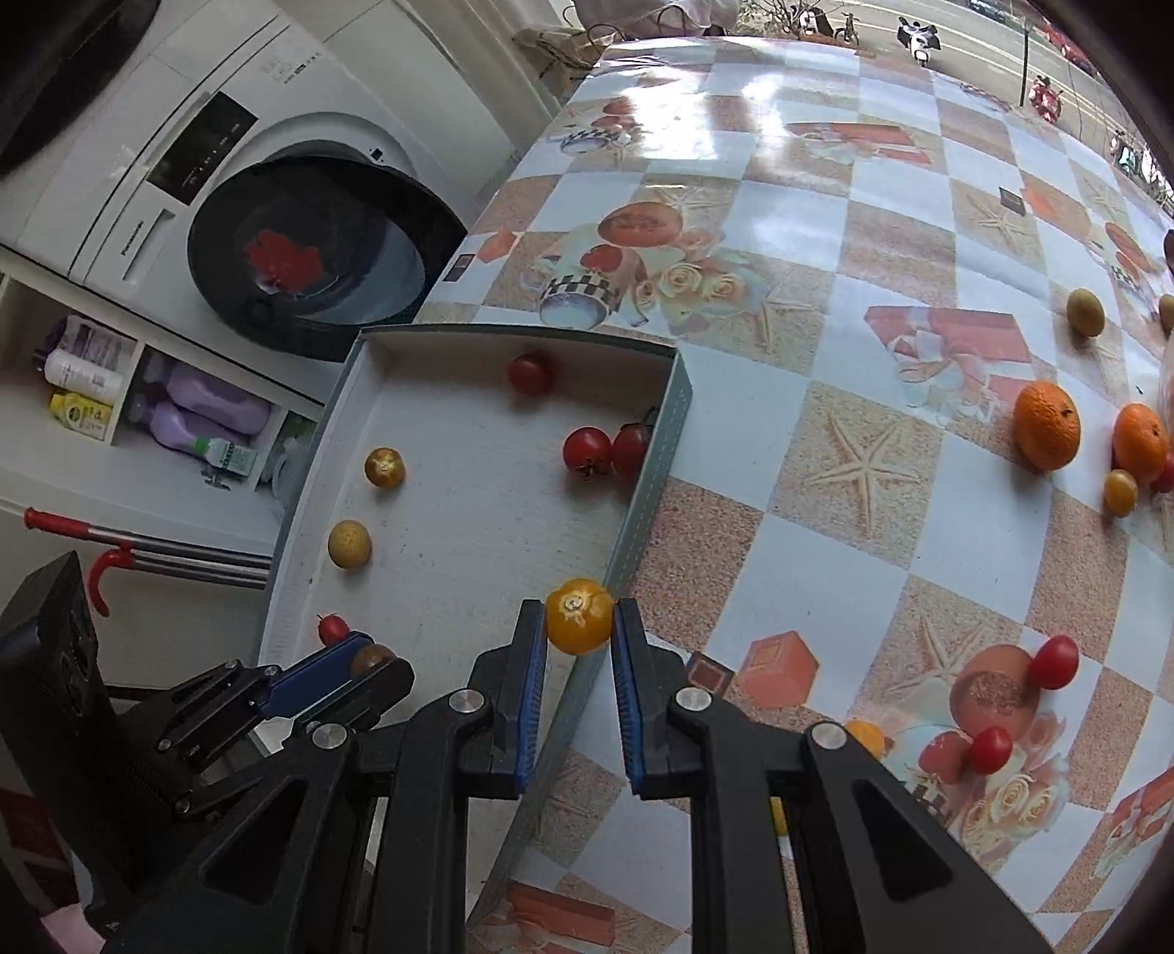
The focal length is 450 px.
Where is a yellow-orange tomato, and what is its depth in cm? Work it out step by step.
Position in the image: (577, 607)
Endpoints: (579, 578), (579, 654)
Apparent span = 654 - 578 = 76 px
True span ≈ 2.1 cm
Depth = focal length * true span / apparent span = 450 * 2.1 / 76 = 12.4 cm
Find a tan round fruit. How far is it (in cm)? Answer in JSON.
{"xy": [348, 544], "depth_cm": 22.5}
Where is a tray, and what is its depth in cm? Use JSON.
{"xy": [486, 525], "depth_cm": 21.6}
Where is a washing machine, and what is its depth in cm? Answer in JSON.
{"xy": [275, 253], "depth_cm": 45.3}
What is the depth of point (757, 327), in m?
0.19
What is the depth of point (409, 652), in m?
0.22
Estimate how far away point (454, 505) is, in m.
0.23
